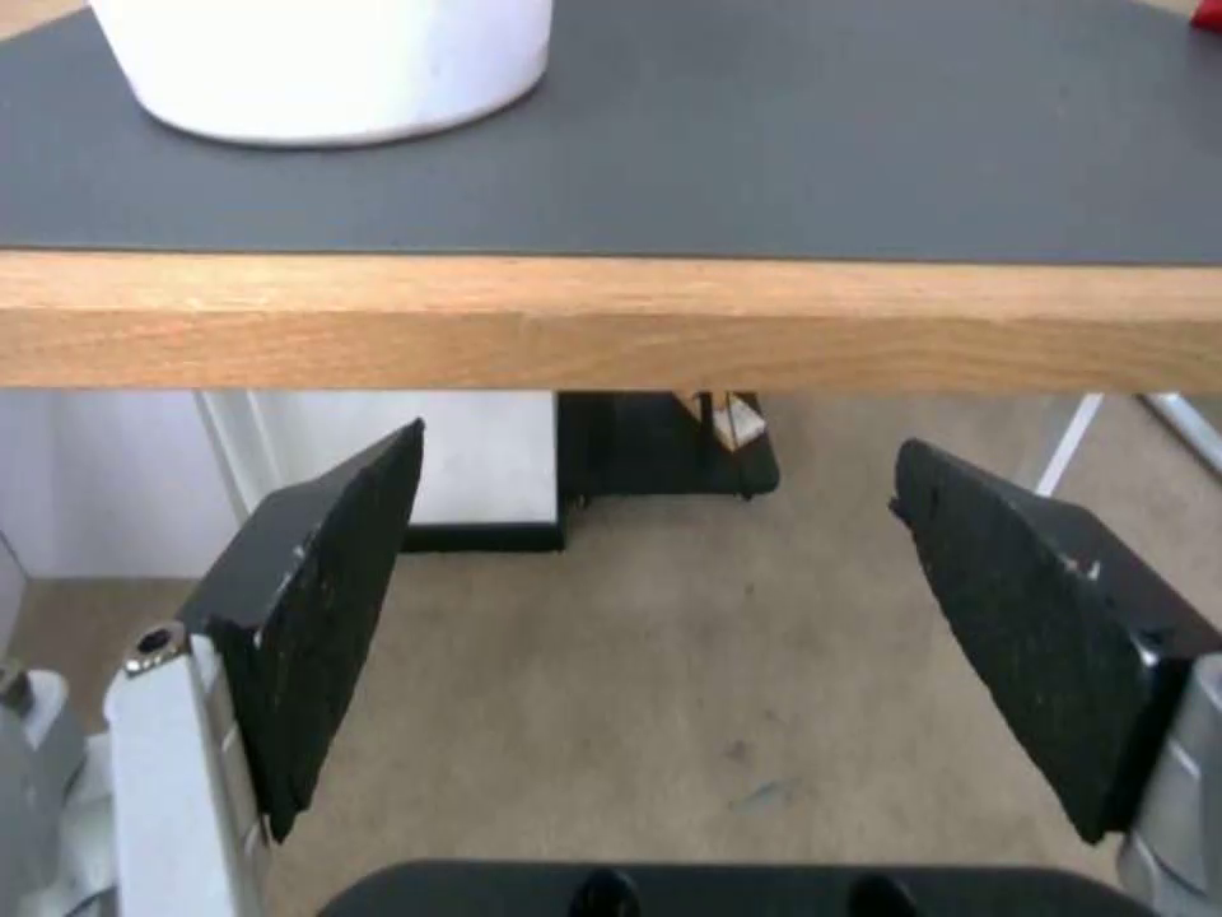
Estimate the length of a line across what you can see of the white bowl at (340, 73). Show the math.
Physical span ≈ 16.5 cm
Edges: (124, 73), (542, 73)
Span in the image = 542 - 124 = 418 px
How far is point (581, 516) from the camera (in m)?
1.243
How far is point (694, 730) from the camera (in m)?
0.967
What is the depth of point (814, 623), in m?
1.097
